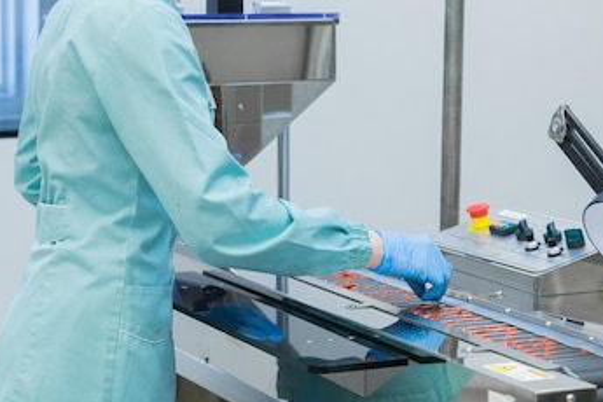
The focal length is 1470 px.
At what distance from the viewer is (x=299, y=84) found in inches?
90.3

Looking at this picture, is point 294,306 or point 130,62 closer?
point 130,62

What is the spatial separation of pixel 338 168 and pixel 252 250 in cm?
233

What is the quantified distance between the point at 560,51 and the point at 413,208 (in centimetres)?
64

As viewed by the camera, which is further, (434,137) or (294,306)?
(434,137)

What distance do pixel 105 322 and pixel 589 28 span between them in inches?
110

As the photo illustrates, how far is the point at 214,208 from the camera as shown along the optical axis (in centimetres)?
159

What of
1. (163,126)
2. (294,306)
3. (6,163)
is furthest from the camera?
(6,163)

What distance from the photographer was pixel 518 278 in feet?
6.32

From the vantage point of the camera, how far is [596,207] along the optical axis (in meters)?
1.55

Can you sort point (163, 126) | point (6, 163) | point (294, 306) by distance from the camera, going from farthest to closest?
point (6, 163) → point (294, 306) → point (163, 126)

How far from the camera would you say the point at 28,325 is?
1746 mm

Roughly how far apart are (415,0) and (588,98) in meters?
0.63

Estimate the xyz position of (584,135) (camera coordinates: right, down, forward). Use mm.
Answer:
(342, -79, 1761)

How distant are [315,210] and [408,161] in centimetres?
236

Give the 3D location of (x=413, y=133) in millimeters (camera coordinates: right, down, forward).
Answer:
(307, -185, 4019)

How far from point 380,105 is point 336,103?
0.43ft

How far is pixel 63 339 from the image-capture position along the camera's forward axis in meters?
1.72

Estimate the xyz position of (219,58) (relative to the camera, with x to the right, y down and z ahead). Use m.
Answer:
(-0.12, -0.22, 2.22)

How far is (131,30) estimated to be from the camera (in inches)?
65.0

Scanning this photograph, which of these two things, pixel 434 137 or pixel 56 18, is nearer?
pixel 56 18

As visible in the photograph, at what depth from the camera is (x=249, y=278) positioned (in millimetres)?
2221

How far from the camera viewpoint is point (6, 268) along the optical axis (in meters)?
3.61
